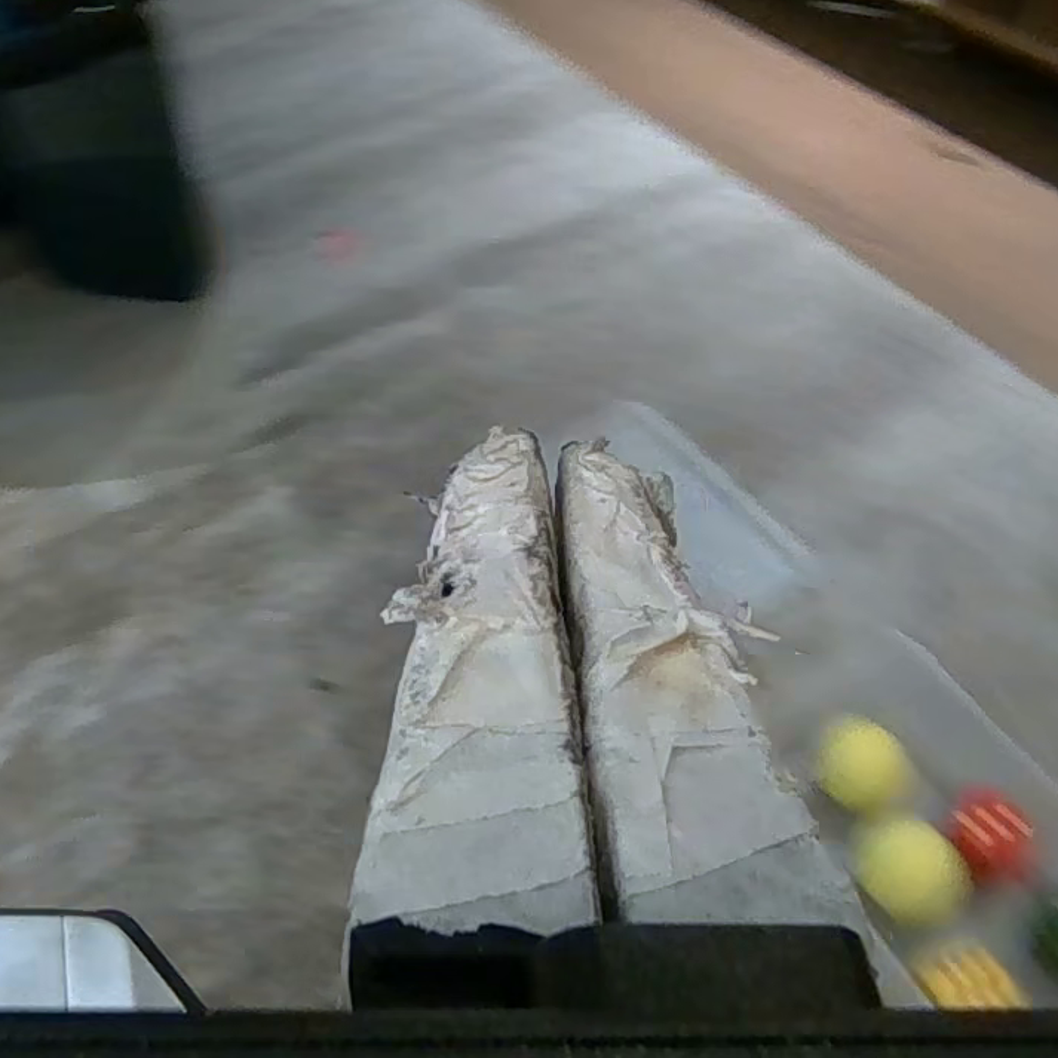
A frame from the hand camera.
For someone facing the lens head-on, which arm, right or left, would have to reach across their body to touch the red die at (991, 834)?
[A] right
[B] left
[A] right
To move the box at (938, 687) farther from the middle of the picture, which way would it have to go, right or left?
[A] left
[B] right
[B] right
